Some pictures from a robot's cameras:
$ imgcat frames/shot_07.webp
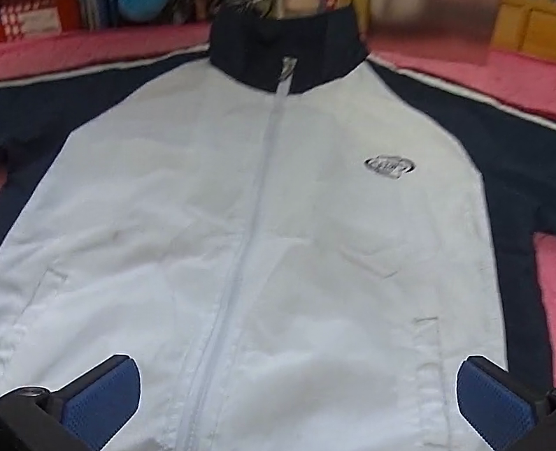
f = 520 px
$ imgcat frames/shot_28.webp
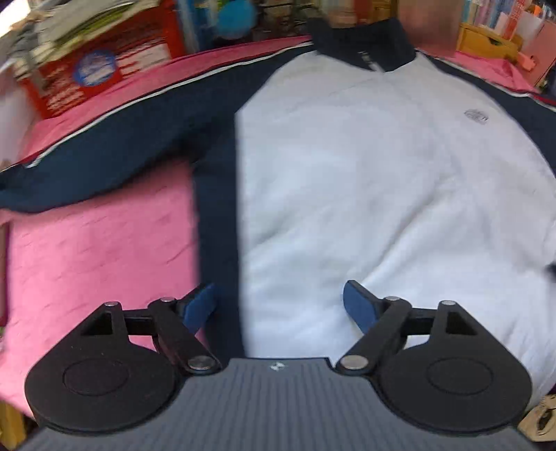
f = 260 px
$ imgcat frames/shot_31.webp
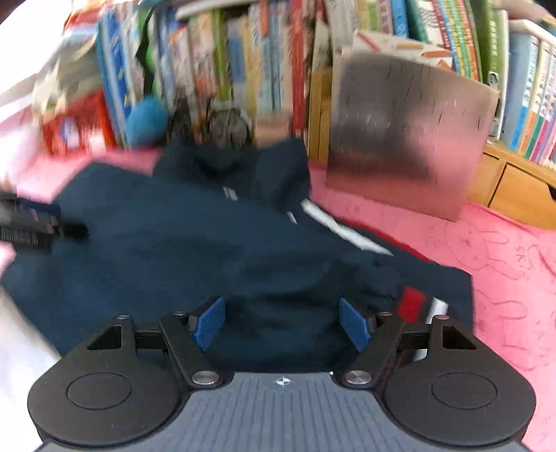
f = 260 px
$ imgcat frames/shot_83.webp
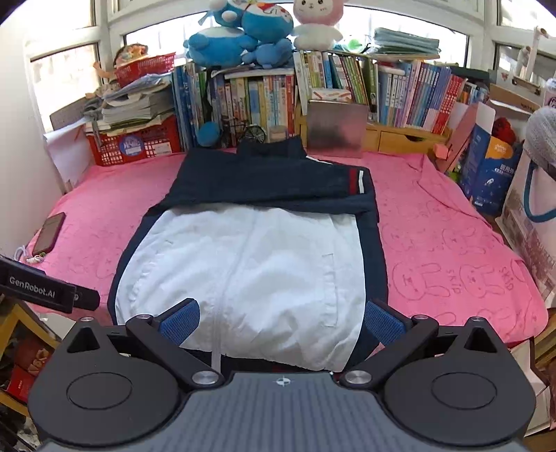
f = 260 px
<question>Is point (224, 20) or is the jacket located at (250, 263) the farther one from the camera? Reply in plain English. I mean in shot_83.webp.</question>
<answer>That would be point (224, 20).</answer>
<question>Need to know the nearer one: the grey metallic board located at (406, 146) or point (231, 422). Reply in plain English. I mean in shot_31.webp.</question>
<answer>Point (231, 422) is closest.</answer>
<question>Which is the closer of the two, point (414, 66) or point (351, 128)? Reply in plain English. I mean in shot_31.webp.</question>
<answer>Looks like point (414, 66).</answer>
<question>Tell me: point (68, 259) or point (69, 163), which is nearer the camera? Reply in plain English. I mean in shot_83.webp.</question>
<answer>I'd say point (68, 259).</answer>
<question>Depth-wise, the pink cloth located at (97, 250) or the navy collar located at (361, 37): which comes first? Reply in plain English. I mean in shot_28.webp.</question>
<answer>The closer one is the pink cloth.</answer>
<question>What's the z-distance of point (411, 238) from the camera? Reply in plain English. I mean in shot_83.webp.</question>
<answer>I'd say 45.0 cm.</answer>
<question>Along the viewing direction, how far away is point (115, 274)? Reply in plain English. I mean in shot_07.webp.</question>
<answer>Looks like 36.9 cm.</answer>
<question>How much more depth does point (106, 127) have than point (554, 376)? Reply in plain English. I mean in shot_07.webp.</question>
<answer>17.2 cm, approximately.</answer>
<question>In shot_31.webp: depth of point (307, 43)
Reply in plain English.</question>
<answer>About 24.0 cm from the camera.</answer>
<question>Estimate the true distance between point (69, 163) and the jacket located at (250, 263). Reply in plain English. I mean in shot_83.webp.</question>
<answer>roughly 75.6 cm</answer>
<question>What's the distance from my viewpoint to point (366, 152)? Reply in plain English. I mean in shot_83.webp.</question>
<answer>It's roughly 72.9 cm from the lens.</answer>
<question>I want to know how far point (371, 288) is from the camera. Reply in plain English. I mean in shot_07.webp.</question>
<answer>Somewhere near 36.5 cm.</answer>
